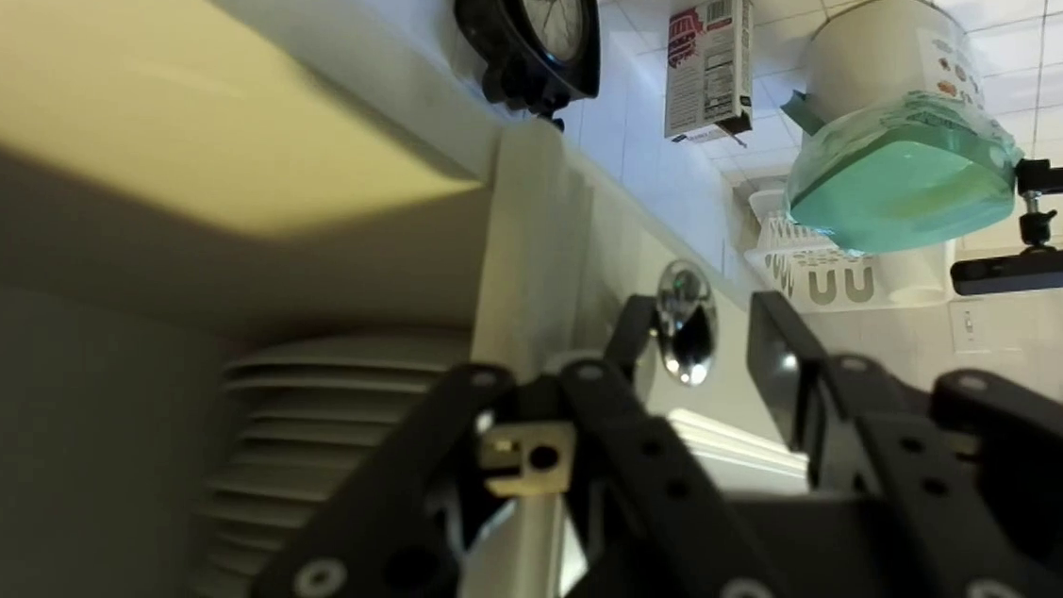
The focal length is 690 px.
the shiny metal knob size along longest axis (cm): 3.0
